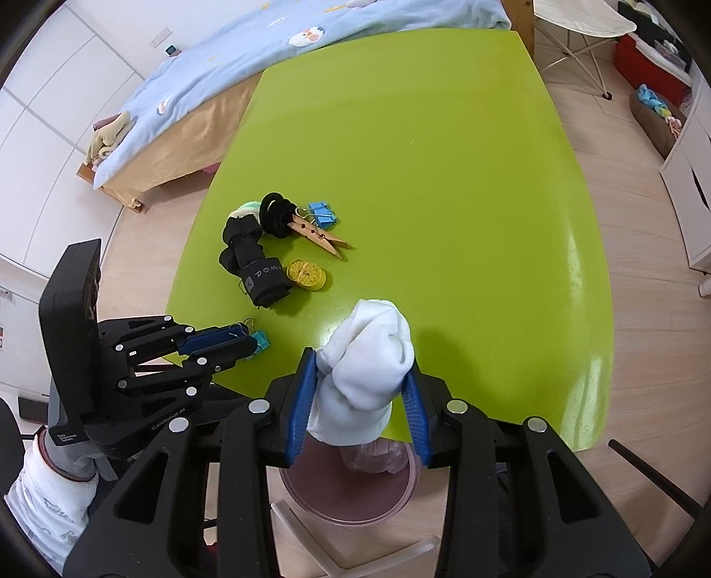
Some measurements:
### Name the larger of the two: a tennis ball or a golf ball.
A tennis ball

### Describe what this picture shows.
A black gripper with blue pads holds a bundled white cloth above a bin beside a green table with a few small items on it, in a room with a bed.

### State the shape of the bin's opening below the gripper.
Round

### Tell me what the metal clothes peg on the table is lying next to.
The peg is wooden, beside a black band

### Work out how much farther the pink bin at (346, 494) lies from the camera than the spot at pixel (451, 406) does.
31.3 cm.

